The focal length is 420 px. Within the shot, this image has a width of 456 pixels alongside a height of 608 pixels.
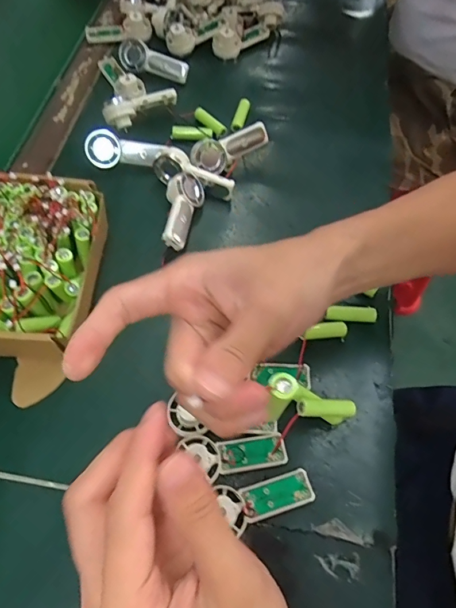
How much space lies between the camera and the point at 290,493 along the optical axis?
0.332 m

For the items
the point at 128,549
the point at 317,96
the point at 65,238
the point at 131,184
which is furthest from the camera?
the point at 131,184

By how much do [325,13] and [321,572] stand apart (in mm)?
762

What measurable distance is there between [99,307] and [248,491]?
215mm

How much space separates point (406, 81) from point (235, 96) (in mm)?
354

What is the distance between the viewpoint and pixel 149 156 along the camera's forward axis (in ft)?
1.581

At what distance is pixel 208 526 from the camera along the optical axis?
0.172 metres

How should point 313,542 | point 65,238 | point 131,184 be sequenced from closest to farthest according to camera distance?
point 313,542 → point 65,238 → point 131,184

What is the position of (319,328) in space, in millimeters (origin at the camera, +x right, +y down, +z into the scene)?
(87, 24, 401)

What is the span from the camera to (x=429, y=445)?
0.451m

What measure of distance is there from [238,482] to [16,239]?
28.6cm

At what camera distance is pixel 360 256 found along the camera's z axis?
251mm

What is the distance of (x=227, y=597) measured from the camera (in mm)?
163

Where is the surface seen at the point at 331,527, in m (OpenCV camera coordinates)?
(0.081, 0.175, 0.329)

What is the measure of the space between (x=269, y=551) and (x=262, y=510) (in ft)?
0.097

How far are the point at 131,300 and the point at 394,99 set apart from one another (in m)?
0.734

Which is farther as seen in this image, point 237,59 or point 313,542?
point 237,59

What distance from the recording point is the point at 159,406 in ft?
0.604

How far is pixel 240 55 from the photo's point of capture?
23.85 inches

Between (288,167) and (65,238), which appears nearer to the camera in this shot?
(65,238)

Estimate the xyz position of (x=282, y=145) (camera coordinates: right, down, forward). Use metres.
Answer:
(0.068, -0.199, 0.527)

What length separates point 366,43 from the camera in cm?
64.8
